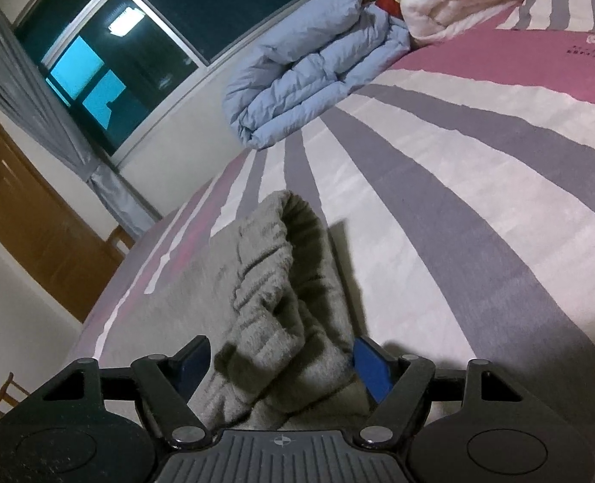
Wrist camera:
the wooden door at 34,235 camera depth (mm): 1755
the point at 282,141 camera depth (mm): 776
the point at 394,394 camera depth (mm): 71
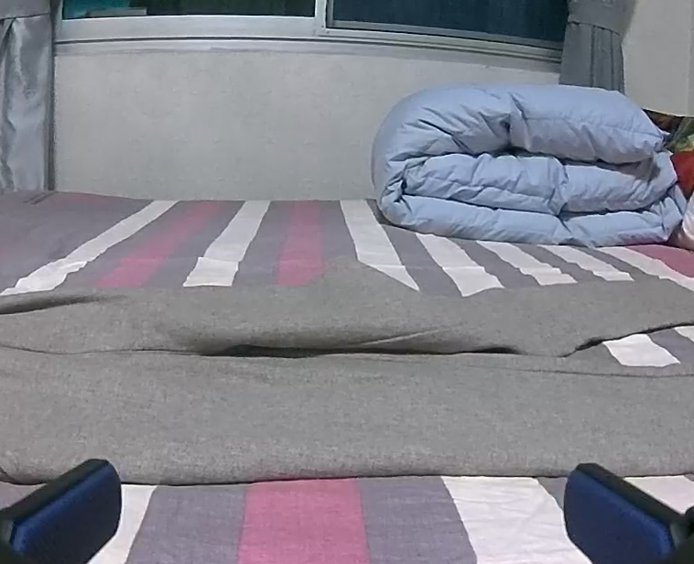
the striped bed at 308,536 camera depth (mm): 290
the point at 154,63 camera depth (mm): 1857
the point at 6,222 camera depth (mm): 1072
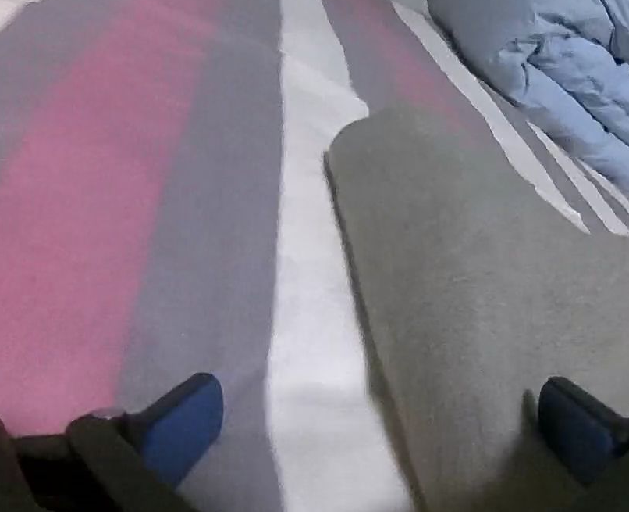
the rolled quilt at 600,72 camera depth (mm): 639
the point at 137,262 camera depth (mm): 168
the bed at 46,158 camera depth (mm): 182
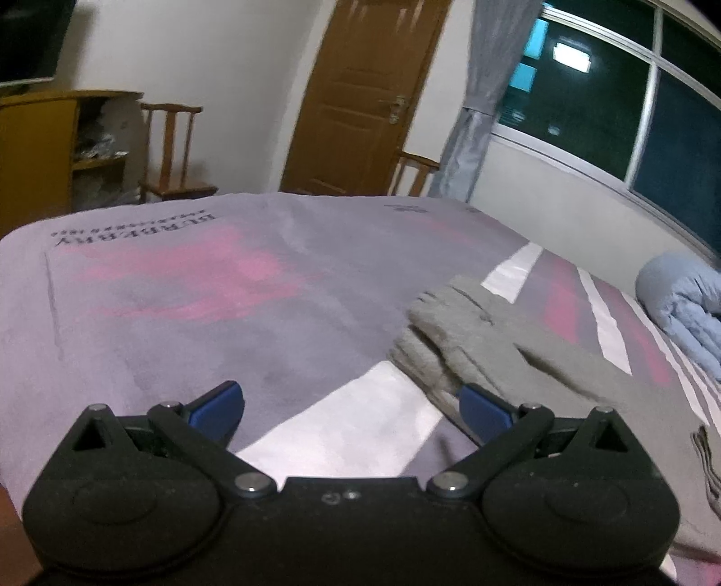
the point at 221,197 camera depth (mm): 389
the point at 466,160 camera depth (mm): 1506
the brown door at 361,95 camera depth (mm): 1757
